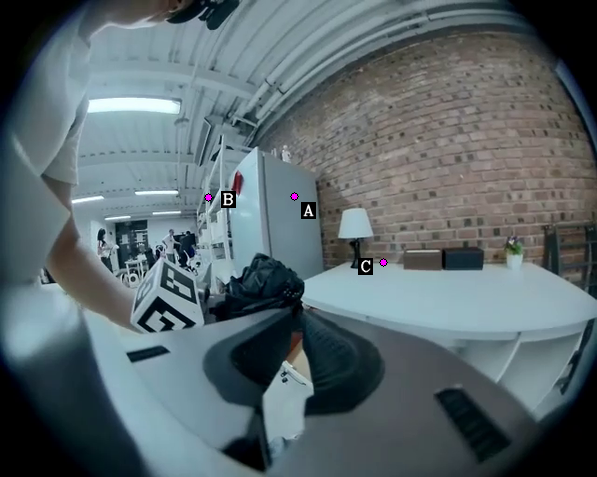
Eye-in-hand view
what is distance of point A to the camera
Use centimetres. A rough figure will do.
94
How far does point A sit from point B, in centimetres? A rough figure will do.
159
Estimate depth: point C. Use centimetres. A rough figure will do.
86
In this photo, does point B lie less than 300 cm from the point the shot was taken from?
Yep
